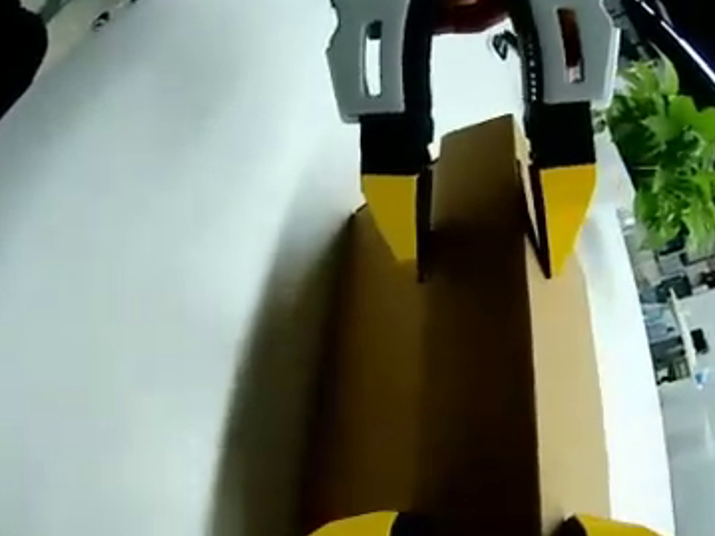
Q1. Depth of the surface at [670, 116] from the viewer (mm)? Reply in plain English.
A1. 521mm from the camera.

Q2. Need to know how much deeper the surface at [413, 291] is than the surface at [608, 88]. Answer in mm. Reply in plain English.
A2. Around 44mm deeper.

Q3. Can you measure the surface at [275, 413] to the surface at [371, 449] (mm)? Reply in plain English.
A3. My estimate is 67mm.

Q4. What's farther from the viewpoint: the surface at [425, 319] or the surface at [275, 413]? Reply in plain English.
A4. My answer is the surface at [275, 413].

